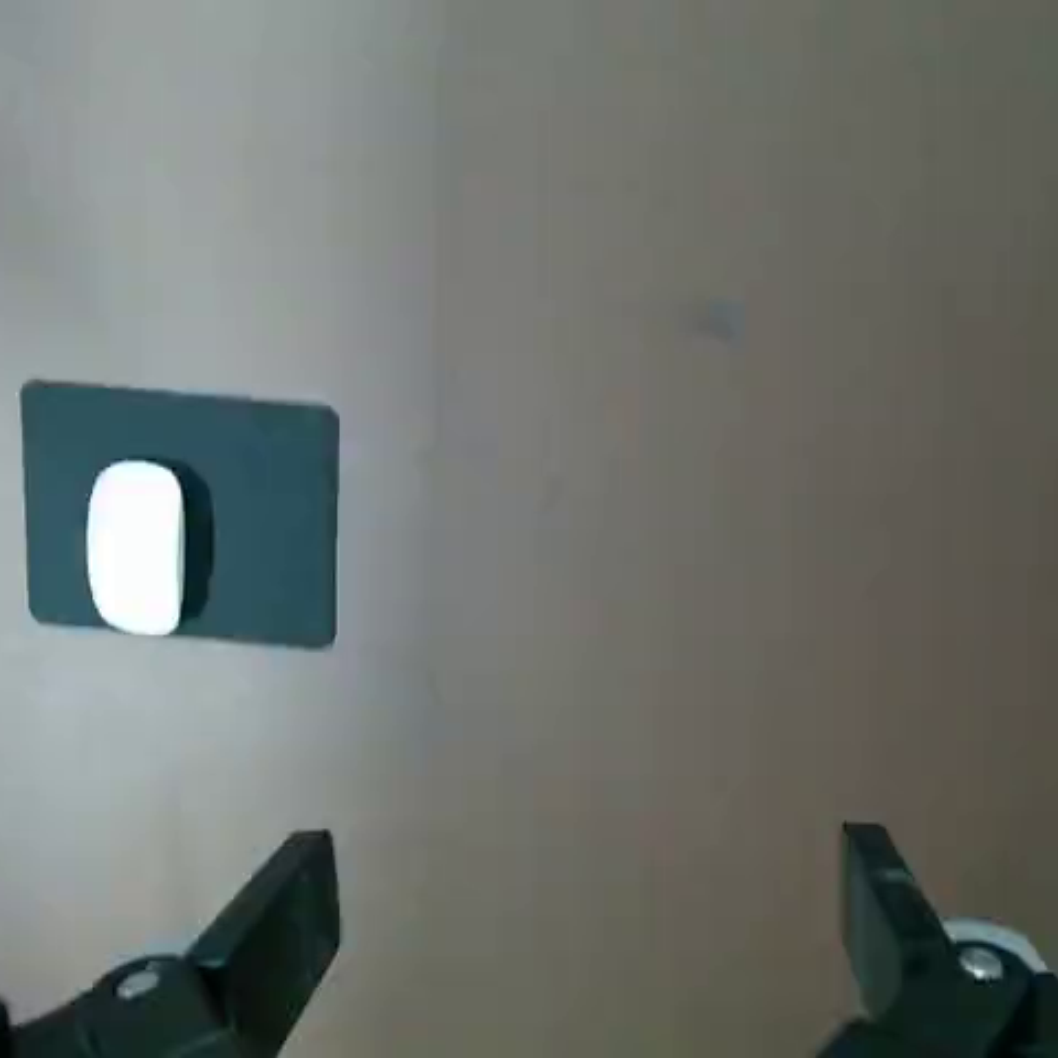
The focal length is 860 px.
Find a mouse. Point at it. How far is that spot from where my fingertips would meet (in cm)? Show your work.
Where the fingertips would meet: at (595, 831), depth ≈ 15.6 cm
Mouse: at (137, 494), depth ≈ 54.2 cm
Forward = object depth − fingertip depth = 54.2 − 15.6 = 38.6 cm
Right of the fingertips ≈ -31.4 cm
Down from the fingertips ≈ -7.9 cm
Distance = √(forward² + right² + down²) = √(38.6² + (-31.4)² + (-7.9)²) = 50.4 cm
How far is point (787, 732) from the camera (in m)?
0.578
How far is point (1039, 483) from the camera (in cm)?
54.3
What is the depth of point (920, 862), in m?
0.594
